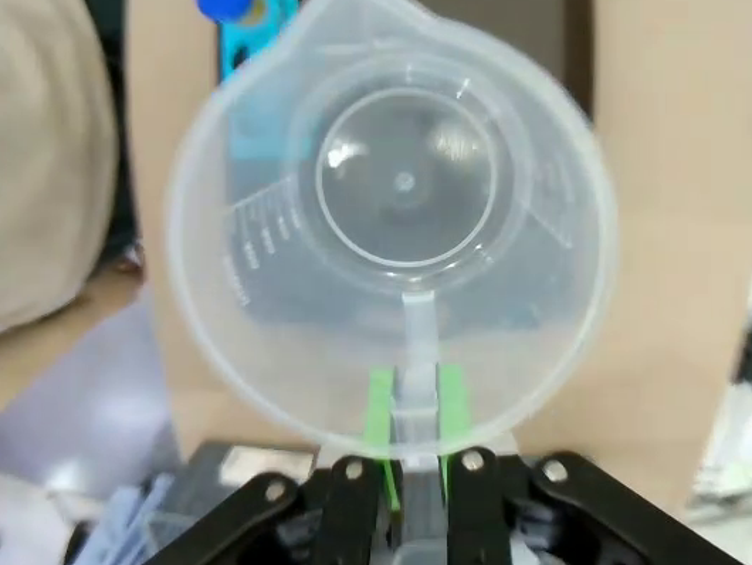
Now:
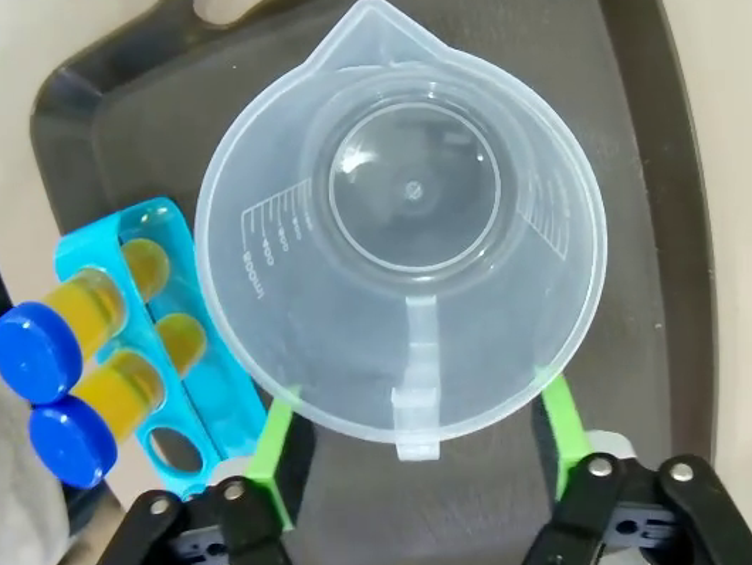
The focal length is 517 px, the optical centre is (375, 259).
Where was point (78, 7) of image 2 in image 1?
out of view
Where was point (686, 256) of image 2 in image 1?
[579, 58]
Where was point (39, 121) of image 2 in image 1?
out of view
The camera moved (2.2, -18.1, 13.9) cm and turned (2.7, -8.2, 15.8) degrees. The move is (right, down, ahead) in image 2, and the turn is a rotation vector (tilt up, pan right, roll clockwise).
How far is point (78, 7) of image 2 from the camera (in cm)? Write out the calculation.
In image 1: out of view, so can't triangulate
Depth: about 21.5 cm
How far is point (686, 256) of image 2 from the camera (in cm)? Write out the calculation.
In image 1: (579, 58)
Lens distortion: too large to triangulate
Depth: about 20.2 cm
